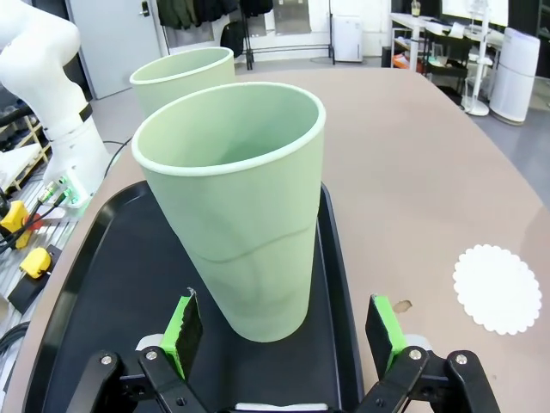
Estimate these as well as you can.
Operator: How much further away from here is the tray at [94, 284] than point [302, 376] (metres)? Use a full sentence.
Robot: The extra depth of the tray at [94, 284] over point [302, 376] is 0.073 meters.
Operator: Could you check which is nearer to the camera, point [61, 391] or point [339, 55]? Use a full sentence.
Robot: Of point [61, 391] and point [339, 55], nearest the camera position is point [61, 391].
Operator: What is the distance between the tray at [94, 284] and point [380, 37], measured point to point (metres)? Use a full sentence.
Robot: The straight-line distance between the tray at [94, 284] and point [380, 37] is 4.146 meters.
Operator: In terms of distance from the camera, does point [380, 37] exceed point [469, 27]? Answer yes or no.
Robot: Yes.
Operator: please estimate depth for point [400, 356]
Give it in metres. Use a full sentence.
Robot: The camera's distance to point [400, 356] comes out to 0.099 meters.
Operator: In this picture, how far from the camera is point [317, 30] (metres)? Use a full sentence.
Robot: The picture puts point [317, 30] at a depth of 3.318 meters.
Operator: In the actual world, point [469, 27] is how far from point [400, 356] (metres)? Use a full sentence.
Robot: The distance separating point [469, 27] and point [400, 356] is roughly 3.057 meters.
